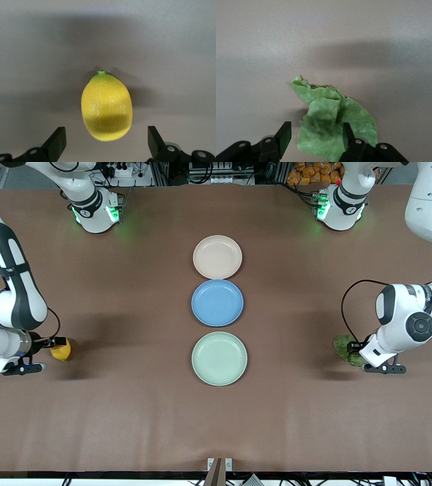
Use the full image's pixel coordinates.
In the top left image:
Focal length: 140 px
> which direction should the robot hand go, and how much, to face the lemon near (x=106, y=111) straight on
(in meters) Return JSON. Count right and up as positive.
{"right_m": 0.000, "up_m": 0.021}
